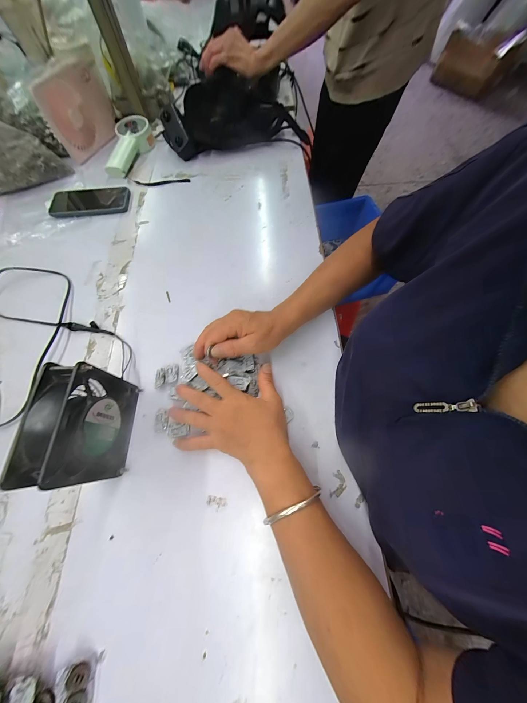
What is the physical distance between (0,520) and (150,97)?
0.913m

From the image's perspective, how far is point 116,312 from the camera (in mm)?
400

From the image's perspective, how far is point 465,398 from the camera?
0.173 m

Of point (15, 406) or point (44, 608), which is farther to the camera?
point (15, 406)

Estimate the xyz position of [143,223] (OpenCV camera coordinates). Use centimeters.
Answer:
(-24.8, -26.6, 47.9)

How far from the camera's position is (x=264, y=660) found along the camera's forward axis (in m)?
0.236

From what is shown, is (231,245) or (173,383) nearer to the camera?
(173,383)

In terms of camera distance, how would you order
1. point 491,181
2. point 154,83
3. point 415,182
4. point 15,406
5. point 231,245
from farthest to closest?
point 415,182
point 154,83
point 231,245
point 15,406
point 491,181

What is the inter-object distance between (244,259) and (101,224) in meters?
0.308

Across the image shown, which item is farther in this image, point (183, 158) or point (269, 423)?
point (183, 158)

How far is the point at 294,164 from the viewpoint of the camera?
1.819ft

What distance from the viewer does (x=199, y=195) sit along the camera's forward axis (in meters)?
0.508

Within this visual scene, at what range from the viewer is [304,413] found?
33.1 centimetres

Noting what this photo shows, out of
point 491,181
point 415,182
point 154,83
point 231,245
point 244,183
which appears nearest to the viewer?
point 491,181

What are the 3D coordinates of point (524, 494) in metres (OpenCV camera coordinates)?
(0.146, 0.080, 0.129)

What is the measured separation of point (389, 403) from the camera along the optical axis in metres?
0.230

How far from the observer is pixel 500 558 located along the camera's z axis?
5.28 inches

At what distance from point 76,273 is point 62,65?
458 millimetres

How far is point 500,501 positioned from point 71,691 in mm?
410

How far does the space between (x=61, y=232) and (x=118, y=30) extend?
1.419 feet

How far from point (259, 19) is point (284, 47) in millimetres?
152

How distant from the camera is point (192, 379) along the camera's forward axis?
32.4 centimetres

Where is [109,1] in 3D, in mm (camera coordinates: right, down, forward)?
(-288, -651, 429)
